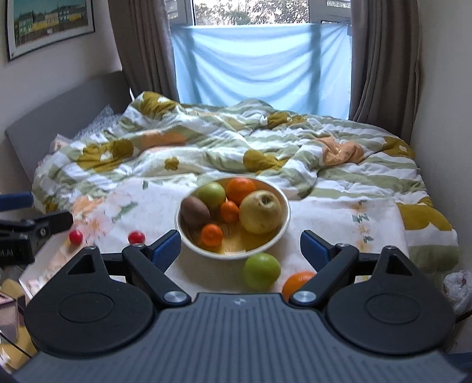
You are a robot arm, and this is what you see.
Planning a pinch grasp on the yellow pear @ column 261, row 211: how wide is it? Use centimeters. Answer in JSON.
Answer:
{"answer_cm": 6.9}
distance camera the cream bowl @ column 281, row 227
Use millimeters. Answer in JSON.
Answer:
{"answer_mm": 340}
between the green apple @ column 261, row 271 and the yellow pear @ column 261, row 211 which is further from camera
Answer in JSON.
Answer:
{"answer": "yellow pear"}
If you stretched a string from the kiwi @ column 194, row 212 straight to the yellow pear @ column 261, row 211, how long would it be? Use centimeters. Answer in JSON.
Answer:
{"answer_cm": 10.7}
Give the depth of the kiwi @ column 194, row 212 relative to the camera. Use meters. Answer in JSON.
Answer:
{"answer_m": 0.351}
